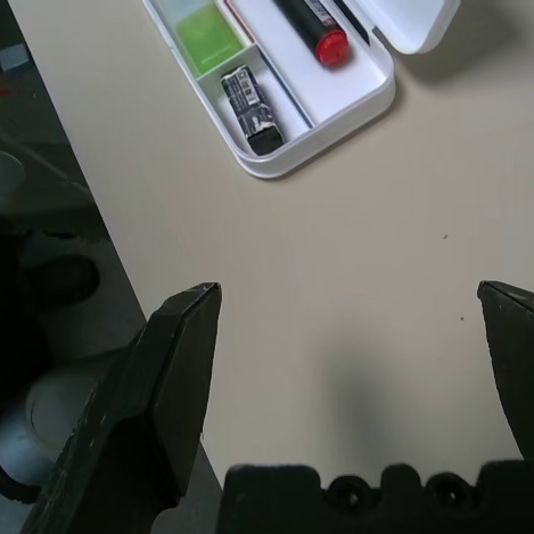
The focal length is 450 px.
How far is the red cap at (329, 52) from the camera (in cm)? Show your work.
True size ≈ 1.7 cm
Edges: (320, 62), (345, 37)
Size in pixels = √((345 − 320)² + (62 − 37)²) = 35 px
Distance from the camera = focal length × true size / size in pixels = 450 × 1.7 / 35 = 21.9 cm
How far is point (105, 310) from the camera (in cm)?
110.3
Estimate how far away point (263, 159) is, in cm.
21.0
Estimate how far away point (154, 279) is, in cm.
21.3
